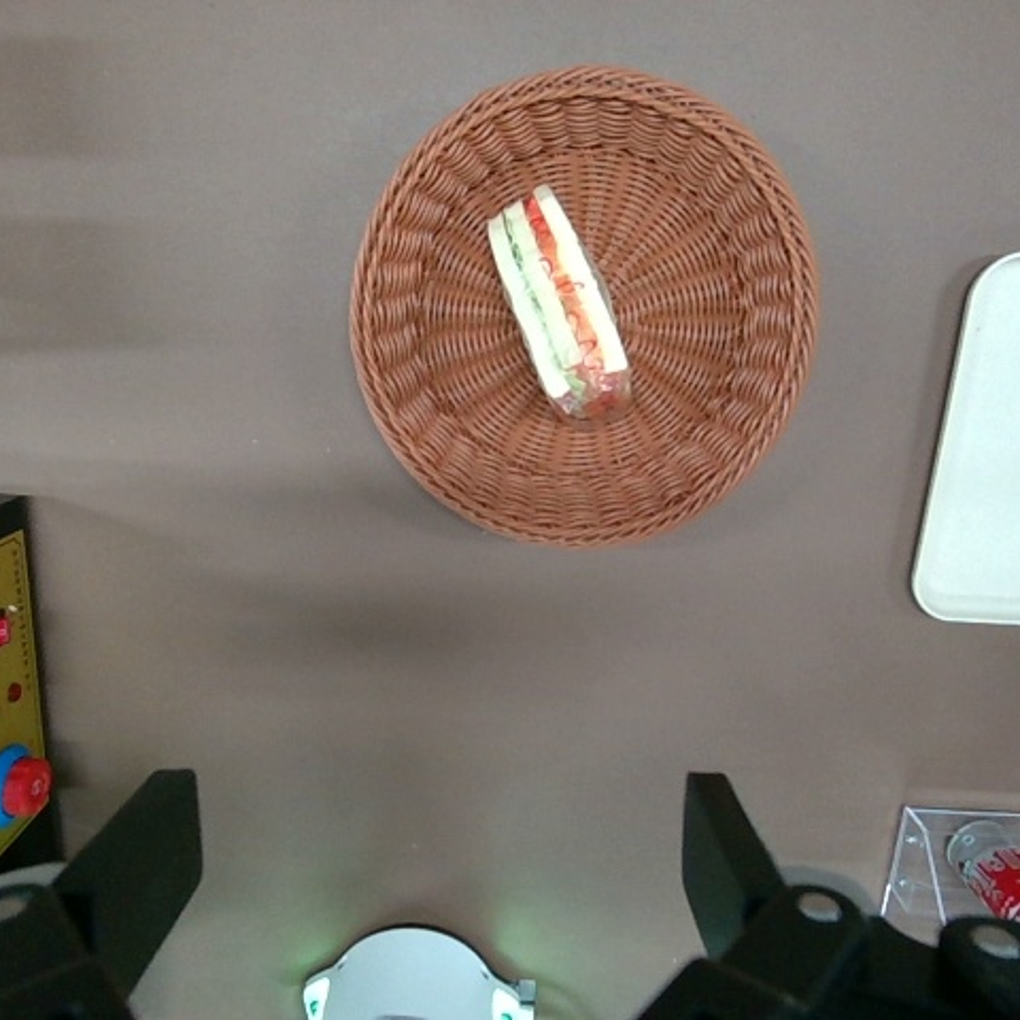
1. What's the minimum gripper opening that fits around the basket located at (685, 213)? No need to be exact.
Edge to edge, the basket located at (685, 213) spans 29 cm.
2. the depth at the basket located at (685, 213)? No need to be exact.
The basket located at (685, 213) is at a depth of 54 cm.
